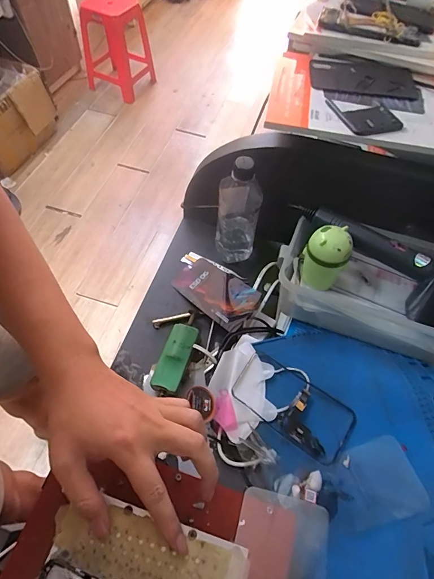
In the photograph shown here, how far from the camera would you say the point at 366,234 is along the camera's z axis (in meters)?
0.449

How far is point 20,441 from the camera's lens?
3.762 ft

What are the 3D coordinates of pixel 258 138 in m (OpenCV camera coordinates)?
(0.060, -0.219, 0.498)

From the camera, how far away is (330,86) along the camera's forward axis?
489mm

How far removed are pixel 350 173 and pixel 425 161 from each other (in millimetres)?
95

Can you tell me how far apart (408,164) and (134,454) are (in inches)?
18.98

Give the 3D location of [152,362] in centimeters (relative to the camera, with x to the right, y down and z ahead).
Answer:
(-9.6, 11.0, 51.5)

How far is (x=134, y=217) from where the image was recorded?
1.705 meters

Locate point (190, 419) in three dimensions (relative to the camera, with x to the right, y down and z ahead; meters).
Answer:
(-0.025, 0.124, 0.326)

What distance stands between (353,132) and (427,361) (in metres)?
0.309

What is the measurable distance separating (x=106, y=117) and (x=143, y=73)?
1.617ft

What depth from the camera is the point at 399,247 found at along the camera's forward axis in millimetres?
438

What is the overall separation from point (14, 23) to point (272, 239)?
194.9 centimetres

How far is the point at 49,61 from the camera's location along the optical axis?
1.910 m

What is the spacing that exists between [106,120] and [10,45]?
0.550 meters

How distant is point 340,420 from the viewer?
41.9cm

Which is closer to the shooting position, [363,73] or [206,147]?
[363,73]

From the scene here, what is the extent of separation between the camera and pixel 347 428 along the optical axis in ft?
1.361

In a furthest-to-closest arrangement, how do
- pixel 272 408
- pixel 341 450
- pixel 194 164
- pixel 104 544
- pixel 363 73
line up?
pixel 194 164 → pixel 363 73 → pixel 272 408 → pixel 341 450 → pixel 104 544

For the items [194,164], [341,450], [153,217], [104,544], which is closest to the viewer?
[104,544]

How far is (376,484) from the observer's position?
378 millimetres

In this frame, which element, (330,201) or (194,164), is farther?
(194,164)

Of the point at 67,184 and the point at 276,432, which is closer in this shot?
the point at 276,432
